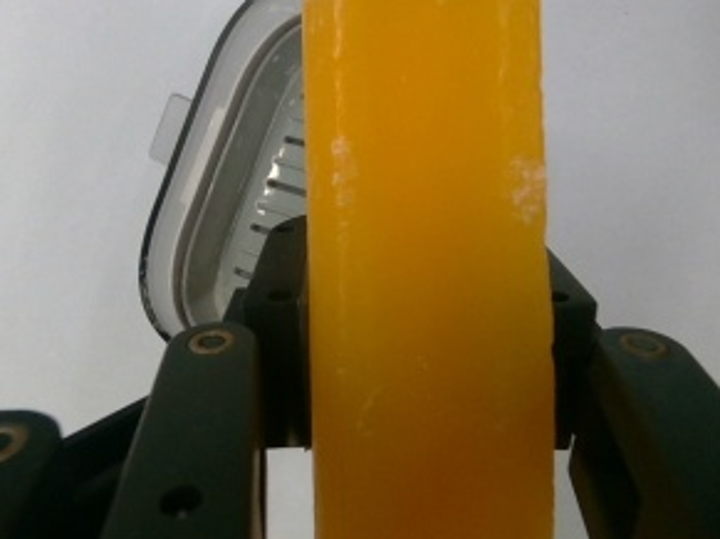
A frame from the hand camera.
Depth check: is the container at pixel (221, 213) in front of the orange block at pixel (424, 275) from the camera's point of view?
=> No
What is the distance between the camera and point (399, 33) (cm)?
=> That's 7.3 centimetres.
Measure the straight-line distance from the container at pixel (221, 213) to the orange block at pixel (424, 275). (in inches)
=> Somewhere around 5.2 inches.
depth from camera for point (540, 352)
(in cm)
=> Depth: 7.2 centimetres.
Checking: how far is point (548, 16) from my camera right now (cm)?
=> Looks like 20.8 centimetres.
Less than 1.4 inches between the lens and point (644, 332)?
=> No
